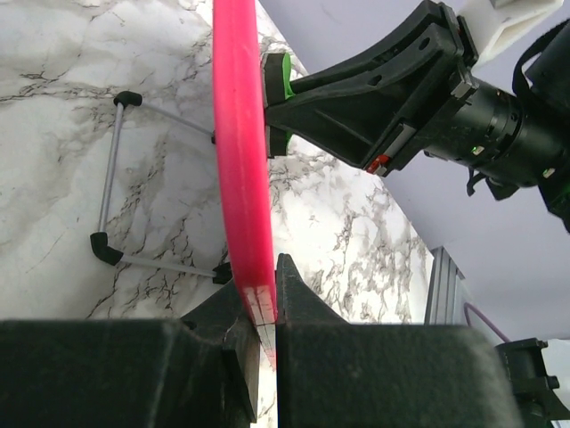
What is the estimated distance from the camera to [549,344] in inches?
16.18

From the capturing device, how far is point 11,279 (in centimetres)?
20.0

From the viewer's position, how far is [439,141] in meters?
0.231

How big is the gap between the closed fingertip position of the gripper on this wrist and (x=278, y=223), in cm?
24.1

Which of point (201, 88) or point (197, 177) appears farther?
point (201, 88)

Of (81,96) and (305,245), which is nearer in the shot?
(81,96)

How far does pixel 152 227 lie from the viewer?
10.87 inches

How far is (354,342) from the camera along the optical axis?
0.034 metres

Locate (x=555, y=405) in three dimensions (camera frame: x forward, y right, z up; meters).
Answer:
(0.380, 0.294, -0.205)

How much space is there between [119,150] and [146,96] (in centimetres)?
7.2

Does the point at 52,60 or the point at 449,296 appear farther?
the point at 449,296

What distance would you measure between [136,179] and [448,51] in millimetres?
238

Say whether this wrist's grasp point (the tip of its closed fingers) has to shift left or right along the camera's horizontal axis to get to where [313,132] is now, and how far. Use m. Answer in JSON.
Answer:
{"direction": "right", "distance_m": 0.025}

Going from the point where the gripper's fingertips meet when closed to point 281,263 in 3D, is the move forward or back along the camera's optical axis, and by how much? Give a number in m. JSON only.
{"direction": "back", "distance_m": 0.020}

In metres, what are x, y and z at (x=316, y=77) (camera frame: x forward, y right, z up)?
(0.241, 0.020, 0.098)

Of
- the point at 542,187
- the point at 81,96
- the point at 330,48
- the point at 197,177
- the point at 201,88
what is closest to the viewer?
the point at 542,187

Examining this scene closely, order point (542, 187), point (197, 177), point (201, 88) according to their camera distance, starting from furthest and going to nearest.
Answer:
1. point (201, 88)
2. point (197, 177)
3. point (542, 187)

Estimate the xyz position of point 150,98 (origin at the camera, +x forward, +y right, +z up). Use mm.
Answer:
(326, -129, 112)

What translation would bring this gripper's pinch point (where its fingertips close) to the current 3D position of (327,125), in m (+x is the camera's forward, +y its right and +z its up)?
(0.093, 0.034, 0.083)

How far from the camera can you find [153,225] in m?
0.278

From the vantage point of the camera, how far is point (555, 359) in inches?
15.56

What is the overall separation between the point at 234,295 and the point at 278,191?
0.318m

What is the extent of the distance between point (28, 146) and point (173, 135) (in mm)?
120

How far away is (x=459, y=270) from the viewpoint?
73.1 cm

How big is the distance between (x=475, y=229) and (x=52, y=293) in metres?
0.680

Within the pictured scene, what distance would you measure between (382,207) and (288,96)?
1.331 ft

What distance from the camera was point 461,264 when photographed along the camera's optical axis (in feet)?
2.354
